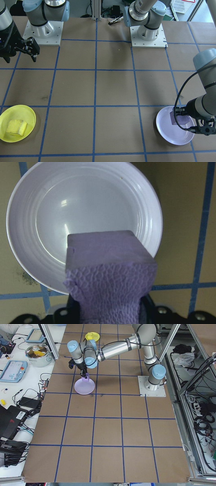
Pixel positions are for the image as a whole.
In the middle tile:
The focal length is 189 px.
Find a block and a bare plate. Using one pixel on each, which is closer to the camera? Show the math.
Block: pixel (109, 283), depth ≈ 12.2 cm
Bare plate: pixel (82, 201), depth ≈ 25.2 cm
Comparison: 12.2 < 25.2
Answer: block
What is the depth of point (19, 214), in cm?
24.5
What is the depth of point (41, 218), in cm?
25.9
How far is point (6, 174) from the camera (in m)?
0.245
